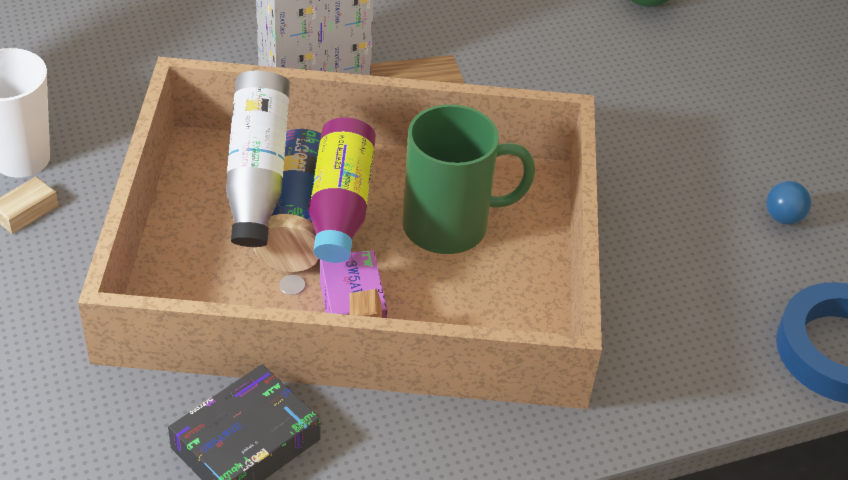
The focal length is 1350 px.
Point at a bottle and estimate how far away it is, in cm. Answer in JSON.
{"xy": [341, 186], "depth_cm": 109.8}
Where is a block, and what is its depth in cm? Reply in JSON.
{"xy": [26, 204], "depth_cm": 116.8}
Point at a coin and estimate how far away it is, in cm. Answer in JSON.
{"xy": [292, 285], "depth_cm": 114.2}
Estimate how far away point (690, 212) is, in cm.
123.9
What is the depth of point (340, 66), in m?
1.304
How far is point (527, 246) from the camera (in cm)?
119.2
